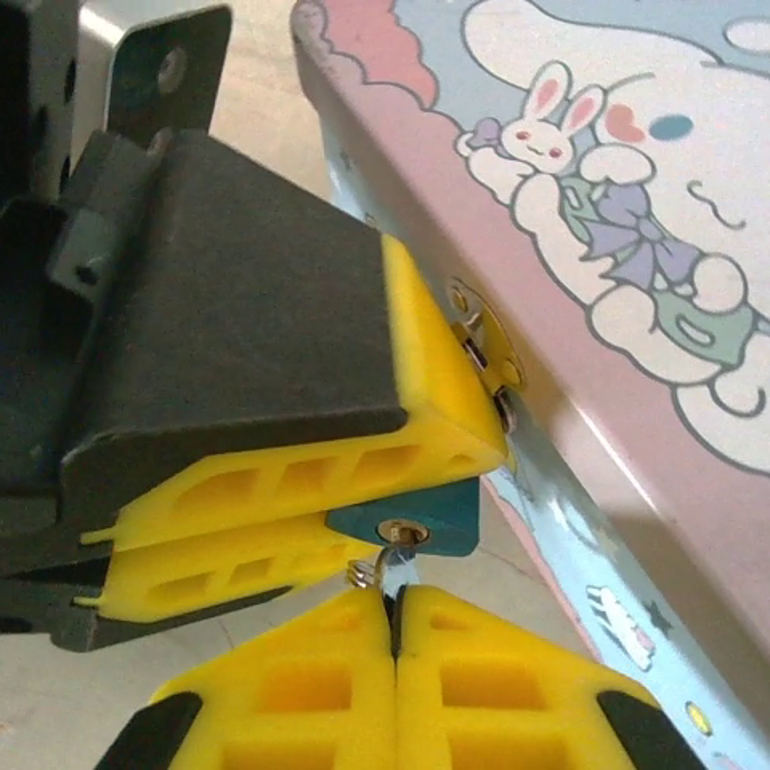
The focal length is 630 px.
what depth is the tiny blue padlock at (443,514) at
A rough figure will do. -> Depth: 10 cm.
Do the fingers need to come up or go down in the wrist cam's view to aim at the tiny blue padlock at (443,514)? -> In the picture, up.
